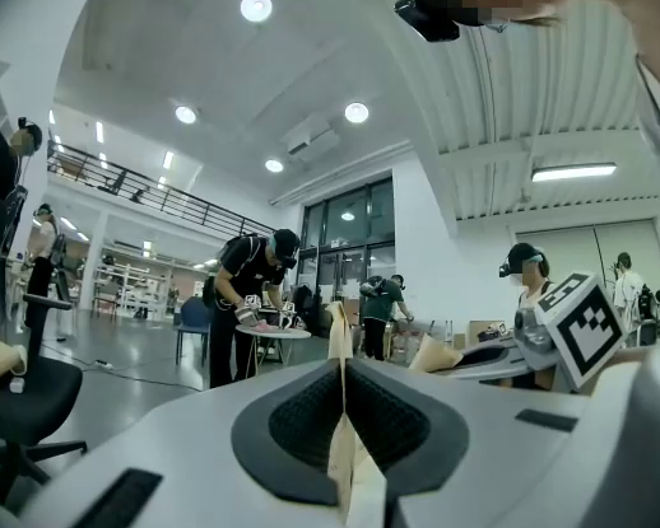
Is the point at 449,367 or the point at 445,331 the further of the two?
the point at 445,331

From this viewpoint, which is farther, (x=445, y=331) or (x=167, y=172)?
(x=167, y=172)

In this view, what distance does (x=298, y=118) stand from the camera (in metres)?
4.320

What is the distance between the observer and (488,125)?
1.260m

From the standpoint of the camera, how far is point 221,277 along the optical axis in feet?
4.018

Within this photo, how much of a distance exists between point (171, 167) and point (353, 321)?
25.100ft

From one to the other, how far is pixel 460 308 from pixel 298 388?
3.758m

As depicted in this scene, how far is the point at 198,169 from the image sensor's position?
544.0 cm

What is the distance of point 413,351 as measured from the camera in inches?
114.13

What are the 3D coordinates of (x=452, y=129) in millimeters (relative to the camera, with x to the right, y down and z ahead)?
(1210, -1351, 1463)

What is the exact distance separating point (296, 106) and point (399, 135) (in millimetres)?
2697

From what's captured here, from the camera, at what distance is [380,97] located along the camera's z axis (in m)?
3.376

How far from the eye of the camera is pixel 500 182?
198.9 cm

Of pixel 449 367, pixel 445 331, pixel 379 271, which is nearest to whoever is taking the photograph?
pixel 449 367

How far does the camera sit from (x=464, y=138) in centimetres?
152.8

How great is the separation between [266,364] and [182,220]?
4.495 m

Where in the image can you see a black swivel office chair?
(12, 406)

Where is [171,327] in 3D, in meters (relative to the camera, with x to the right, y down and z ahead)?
(-3.575, 1.430, 3.527)
